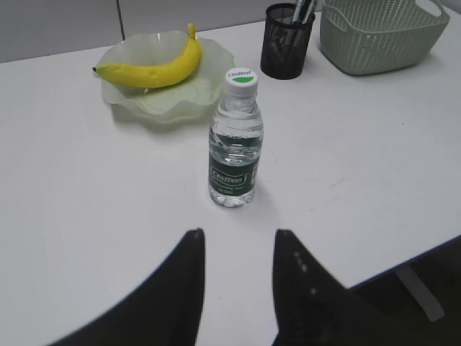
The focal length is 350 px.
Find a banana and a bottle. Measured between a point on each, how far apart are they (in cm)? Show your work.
Banana: pixel (155, 76), depth ≈ 56.0 cm
Bottle: pixel (235, 129), depth ≈ 35.0 cm
Difference across the image ≈ 16.0 cm
Depth difference = 56.0 − 35.0 = 21.0 cm
Straight-line distance = √(difference across the image² + depth difference²) = √(16.0² + 21.0²) = 26.4 cm
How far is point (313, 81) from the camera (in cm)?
63.2
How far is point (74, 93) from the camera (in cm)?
57.2
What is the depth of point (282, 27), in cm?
56.3
